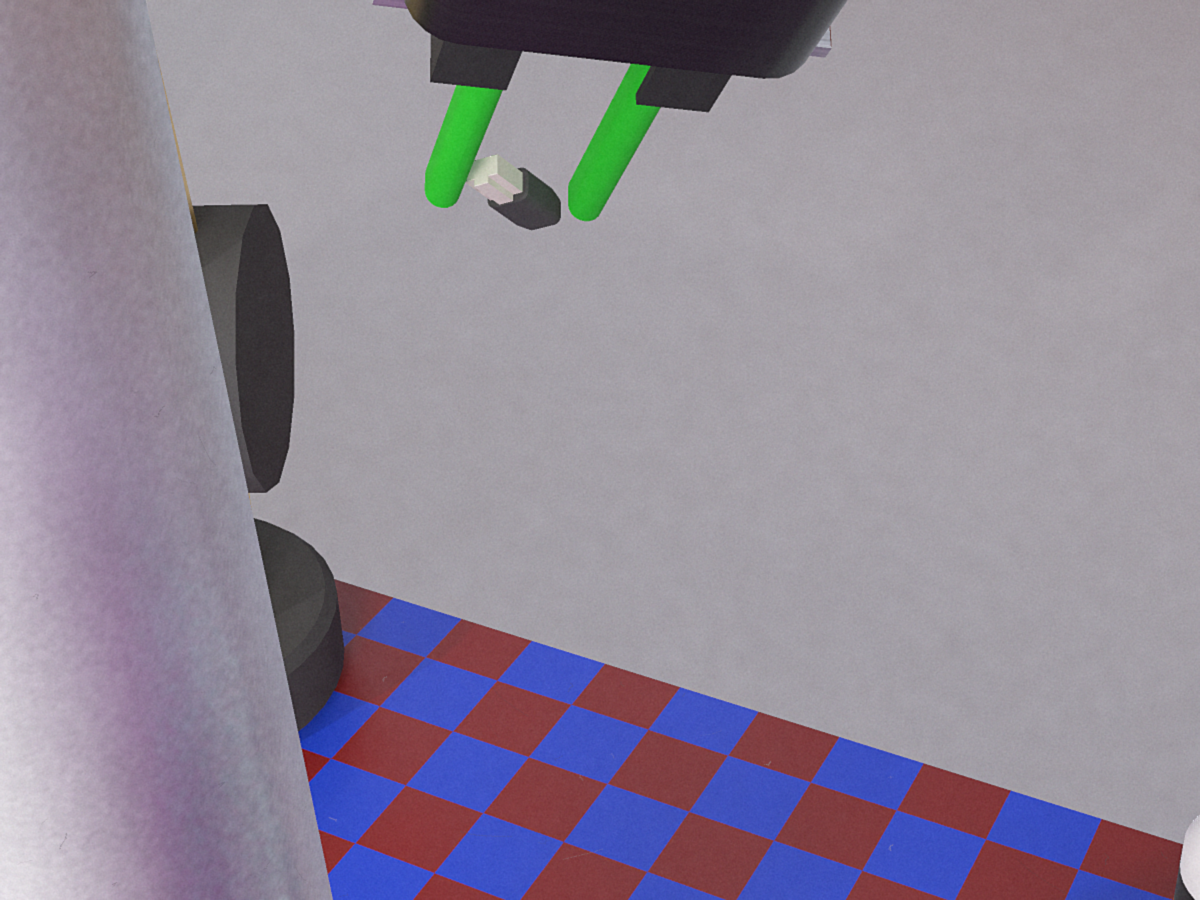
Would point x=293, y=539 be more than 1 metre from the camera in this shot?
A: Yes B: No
B
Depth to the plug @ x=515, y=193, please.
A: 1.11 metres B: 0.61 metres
B
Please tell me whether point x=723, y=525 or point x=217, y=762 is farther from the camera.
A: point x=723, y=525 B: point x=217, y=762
A
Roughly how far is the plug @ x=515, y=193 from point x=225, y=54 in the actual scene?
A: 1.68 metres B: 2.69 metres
B
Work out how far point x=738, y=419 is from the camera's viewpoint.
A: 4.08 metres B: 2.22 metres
B
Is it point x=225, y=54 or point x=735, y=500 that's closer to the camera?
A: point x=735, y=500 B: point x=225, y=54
A
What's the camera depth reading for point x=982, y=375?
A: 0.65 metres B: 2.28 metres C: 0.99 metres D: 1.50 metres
B
